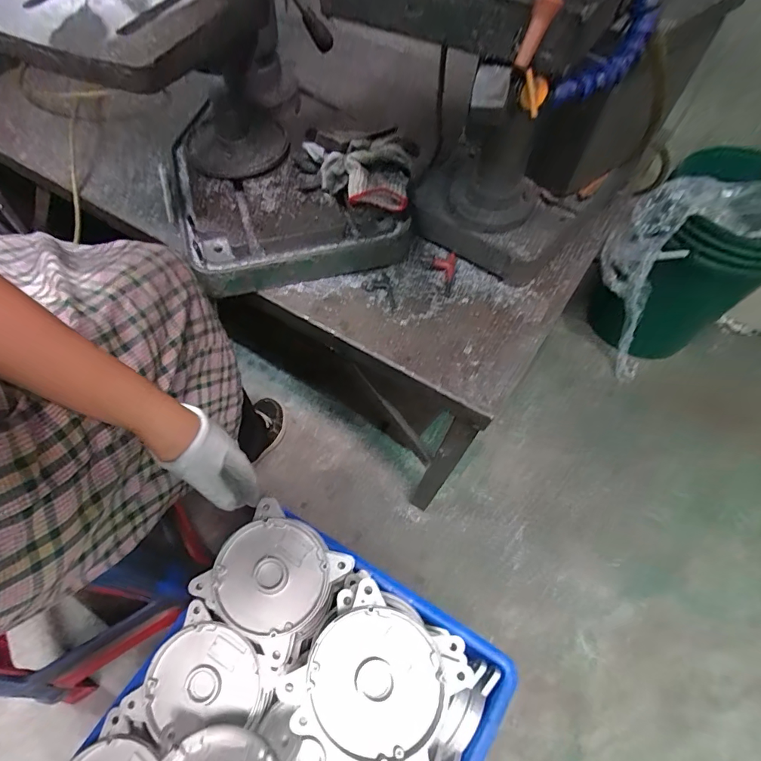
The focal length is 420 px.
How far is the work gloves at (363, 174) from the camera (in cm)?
62.4
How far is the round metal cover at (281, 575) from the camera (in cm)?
53.0
